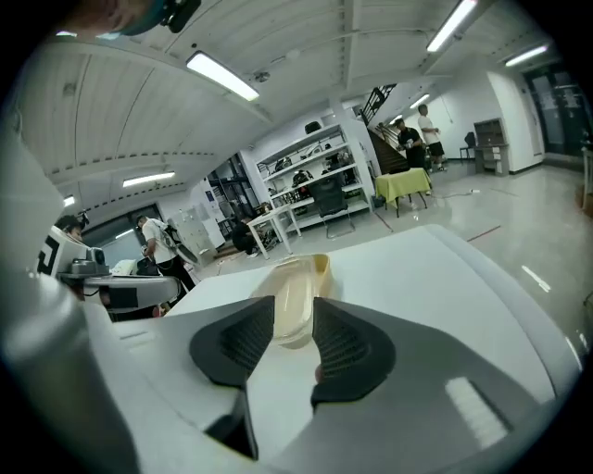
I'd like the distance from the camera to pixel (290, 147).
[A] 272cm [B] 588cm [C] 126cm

A

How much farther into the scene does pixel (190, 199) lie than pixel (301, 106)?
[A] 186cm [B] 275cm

A

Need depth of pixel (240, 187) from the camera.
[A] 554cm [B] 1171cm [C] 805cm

A

